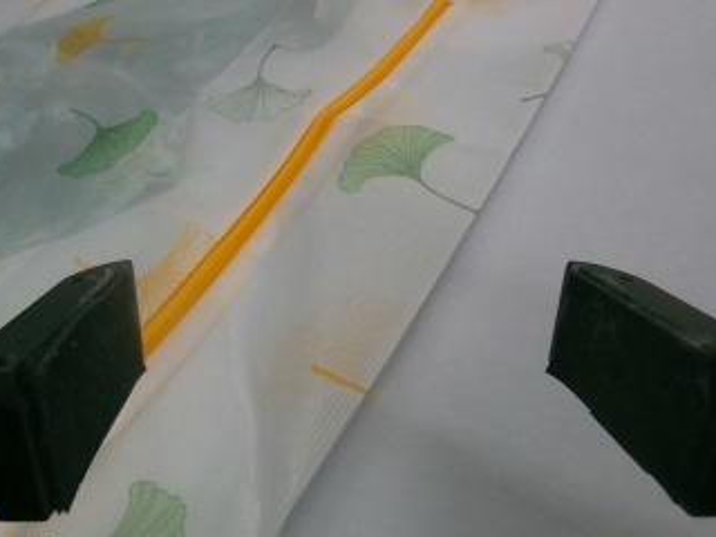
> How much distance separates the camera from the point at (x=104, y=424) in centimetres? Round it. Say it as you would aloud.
eight centimetres
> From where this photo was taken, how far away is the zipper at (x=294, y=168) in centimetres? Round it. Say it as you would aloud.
twenty-one centimetres
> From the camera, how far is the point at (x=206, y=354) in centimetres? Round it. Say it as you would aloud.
sixteen centimetres
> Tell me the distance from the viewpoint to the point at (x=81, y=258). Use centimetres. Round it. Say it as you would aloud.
twenty centimetres
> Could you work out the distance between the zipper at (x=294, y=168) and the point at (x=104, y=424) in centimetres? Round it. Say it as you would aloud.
fifteen centimetres
